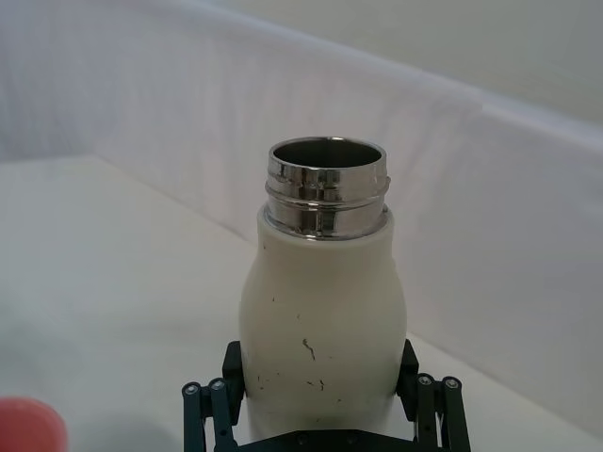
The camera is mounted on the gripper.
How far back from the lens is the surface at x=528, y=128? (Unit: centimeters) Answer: 36.1 centimeters
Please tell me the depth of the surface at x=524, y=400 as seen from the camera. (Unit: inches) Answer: 17.4 inches
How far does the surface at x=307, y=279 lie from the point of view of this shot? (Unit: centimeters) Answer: 12.0 centimeters
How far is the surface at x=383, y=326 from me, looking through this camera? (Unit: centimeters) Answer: 13.3 centimeters
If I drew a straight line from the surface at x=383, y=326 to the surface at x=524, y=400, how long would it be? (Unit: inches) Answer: 16.7 inches
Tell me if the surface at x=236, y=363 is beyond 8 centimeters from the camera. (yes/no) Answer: yes
